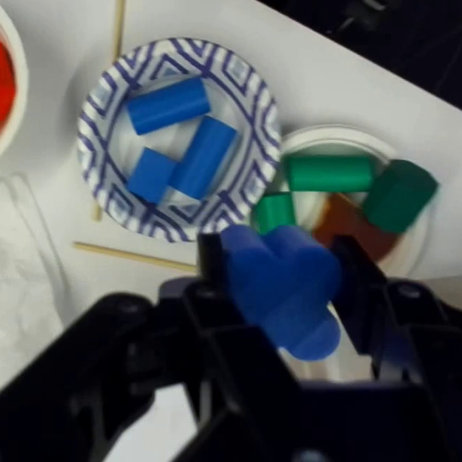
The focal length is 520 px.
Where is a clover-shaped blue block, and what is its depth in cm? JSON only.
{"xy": [284, 274], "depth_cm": 15.8}
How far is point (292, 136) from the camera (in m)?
0.405
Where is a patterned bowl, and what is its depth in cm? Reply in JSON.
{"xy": [175, 59], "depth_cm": 39.0}
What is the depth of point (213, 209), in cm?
40.3
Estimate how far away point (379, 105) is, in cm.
41.1
